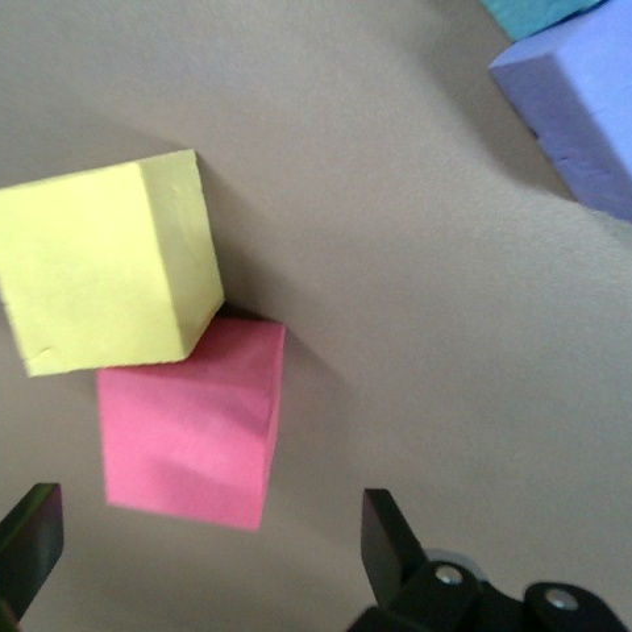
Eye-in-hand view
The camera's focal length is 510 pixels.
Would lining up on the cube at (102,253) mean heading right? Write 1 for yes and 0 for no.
0
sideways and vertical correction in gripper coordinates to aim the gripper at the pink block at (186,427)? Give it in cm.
0.9 cm to the left and 2.6 cm up
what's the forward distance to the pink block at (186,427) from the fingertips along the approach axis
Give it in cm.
~1.0 cm
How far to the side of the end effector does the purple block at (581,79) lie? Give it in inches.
3.6 in to the right
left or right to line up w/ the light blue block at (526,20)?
Right
